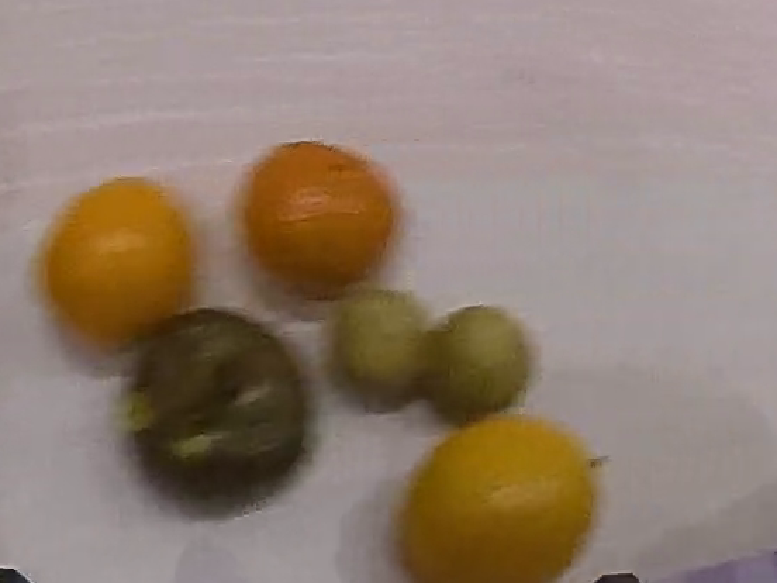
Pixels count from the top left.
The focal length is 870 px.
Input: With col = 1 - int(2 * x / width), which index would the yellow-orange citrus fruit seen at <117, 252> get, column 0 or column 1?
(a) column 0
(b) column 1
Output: b
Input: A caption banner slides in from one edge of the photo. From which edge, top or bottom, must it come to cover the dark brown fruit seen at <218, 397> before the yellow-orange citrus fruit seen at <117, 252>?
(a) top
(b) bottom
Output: b
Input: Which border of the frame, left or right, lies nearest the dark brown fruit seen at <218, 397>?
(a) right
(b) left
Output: b
